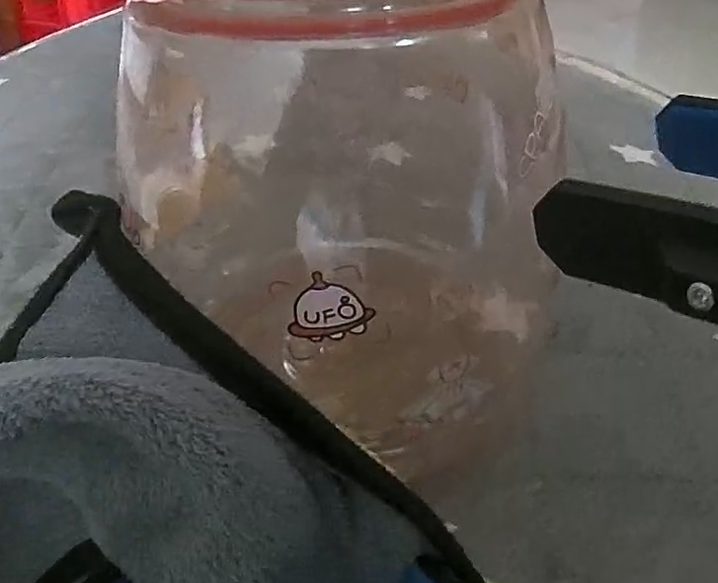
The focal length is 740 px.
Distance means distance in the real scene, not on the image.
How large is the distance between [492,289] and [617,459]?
0.09 metres

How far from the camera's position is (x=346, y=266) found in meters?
0.15

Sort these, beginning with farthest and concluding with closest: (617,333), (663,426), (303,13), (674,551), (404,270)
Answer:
(617,333)
(663,426)
(674,551)
(404,270)
(303,13)

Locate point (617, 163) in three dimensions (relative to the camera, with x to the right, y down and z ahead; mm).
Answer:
(135, -69, 366)

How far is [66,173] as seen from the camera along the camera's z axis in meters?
0.36

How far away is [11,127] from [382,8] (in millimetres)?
358

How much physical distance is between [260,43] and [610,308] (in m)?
0.19

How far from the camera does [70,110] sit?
42.3cm

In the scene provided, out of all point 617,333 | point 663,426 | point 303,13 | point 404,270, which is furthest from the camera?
point 617,333

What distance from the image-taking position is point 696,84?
2281mm

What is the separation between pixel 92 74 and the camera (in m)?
0.47

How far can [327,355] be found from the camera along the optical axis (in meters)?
0.17

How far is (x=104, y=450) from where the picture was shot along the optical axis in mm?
132

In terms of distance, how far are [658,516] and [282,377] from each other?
0.410 ft

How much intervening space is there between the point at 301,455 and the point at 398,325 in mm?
36

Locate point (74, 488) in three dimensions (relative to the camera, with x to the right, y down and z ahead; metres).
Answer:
(-0.059, 0.041, 0.142)

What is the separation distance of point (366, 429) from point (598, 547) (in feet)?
0.26

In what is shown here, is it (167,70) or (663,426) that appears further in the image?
(663,426)

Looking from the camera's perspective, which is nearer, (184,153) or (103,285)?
(184,153)

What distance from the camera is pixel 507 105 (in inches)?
6.21

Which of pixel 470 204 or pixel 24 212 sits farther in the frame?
pixel 24 212

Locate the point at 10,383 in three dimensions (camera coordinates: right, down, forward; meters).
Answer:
(-0.063, 0.016, 0.123)

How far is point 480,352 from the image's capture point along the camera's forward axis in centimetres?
18.1
